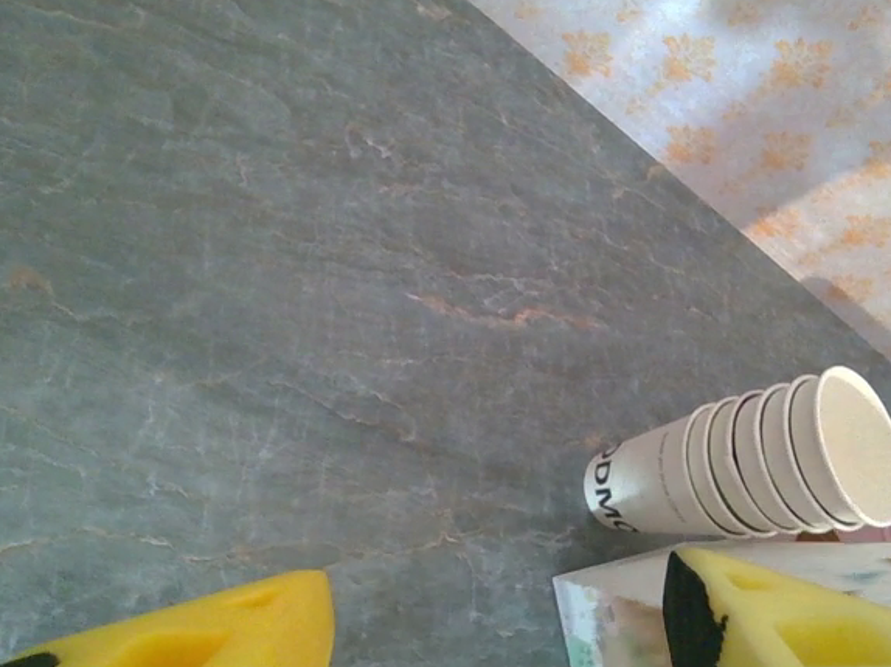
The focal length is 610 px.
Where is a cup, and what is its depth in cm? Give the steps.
Position in the image: (846, 444)
Endpoints: (822, 373), (873, 525)
Apparent size = √((873 − 822)² + (525 − 373)²) = 160 px
Actual size ≈ 8.2 cm
Distance from the camera = focal length × actual size / apparent size = 610 × 8.2 / 160 = 31.3 cm
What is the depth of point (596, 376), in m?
0.513
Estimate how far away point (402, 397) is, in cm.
40.9
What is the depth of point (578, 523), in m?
0.457
